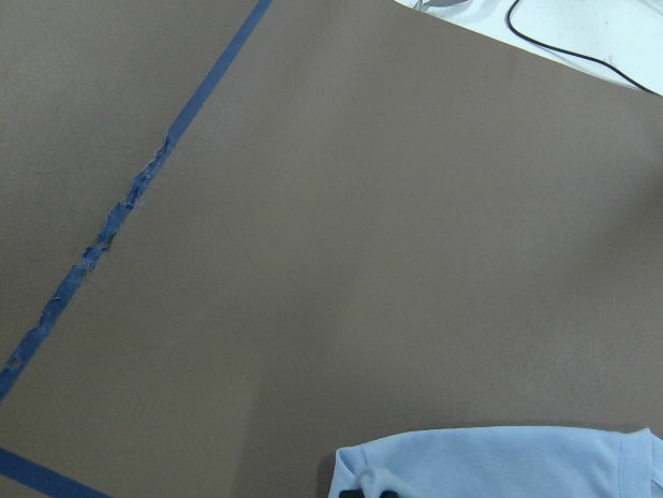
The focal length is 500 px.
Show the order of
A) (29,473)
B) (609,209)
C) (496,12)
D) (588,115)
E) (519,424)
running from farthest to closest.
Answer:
(496,12) > (588,115) > (609,209) > (519,424) > (29,473)

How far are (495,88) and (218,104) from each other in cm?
20.7

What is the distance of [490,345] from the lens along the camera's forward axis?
0.955 feet

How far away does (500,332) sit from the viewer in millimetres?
295

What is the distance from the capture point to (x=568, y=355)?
0.964 ft

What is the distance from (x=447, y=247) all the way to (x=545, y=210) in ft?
0.257

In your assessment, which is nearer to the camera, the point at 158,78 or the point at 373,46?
the point at 158,78

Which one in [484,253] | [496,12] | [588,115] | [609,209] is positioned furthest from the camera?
[496,12]

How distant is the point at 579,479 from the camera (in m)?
0.262

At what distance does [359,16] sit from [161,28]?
0.152 m

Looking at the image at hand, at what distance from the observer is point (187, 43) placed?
365mm

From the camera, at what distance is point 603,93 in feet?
1.290

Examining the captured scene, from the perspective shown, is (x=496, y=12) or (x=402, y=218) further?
(x=496, y=12)

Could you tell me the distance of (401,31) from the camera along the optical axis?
39.6 centimetres

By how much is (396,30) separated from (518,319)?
244mm

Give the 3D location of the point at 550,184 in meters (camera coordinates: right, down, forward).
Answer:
(0.153, -0.045, 0.348)

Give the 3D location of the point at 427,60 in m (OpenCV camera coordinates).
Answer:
(0.074, -0.145, 0.386)

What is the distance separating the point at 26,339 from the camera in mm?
262

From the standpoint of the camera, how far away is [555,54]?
0.565 m

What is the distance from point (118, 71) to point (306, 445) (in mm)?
276

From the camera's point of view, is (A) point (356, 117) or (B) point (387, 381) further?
(A) point (356, 117)

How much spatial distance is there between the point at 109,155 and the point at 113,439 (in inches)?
6.77

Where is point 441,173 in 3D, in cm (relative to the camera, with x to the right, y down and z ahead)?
(7.5, -5.2, 34.1)
